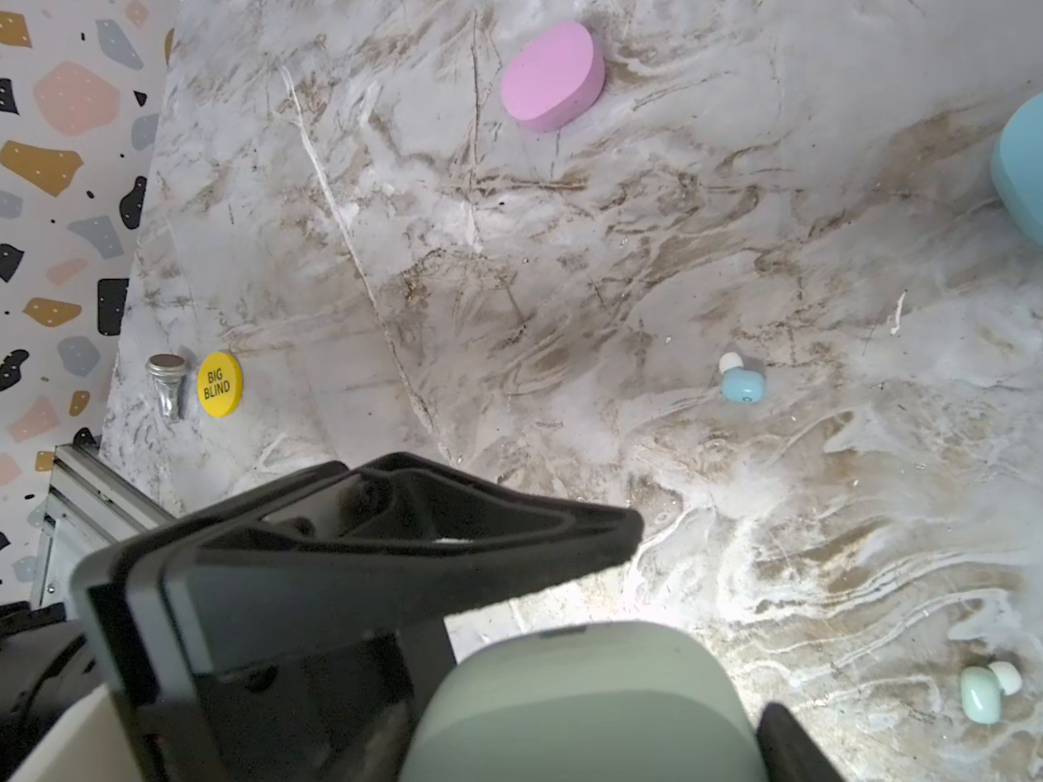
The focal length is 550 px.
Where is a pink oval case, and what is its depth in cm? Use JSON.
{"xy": [553, 81], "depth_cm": 30.7}
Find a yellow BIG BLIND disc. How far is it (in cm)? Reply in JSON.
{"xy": [217, 373], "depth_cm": 45.8}
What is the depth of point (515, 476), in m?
0.346
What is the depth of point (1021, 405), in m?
0.242
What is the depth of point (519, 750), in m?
0.090
